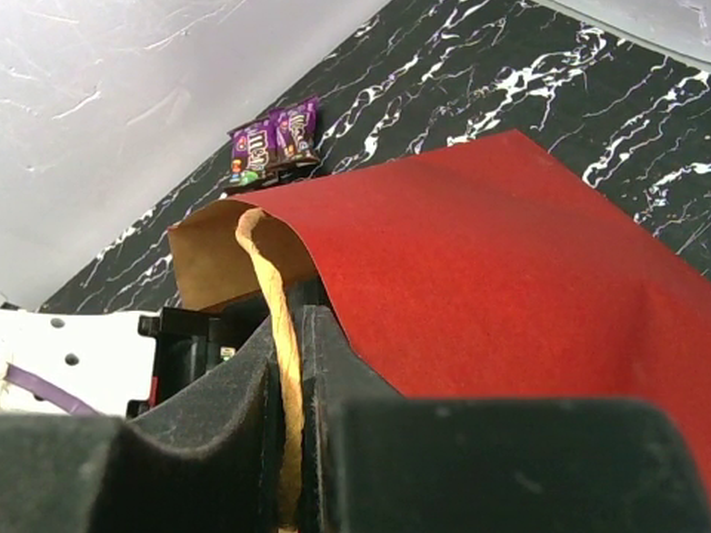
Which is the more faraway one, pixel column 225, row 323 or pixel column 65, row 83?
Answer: Pixel column 65, row 83
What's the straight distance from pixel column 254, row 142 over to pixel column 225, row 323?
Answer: Around 16.2 inches
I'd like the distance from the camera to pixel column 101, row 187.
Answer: Around 27.8 inches
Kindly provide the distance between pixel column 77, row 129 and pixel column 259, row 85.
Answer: Around 8.9 inches
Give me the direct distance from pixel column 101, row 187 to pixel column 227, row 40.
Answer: Around 9.4 inches
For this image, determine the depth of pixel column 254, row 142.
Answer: Around 26.4 inches
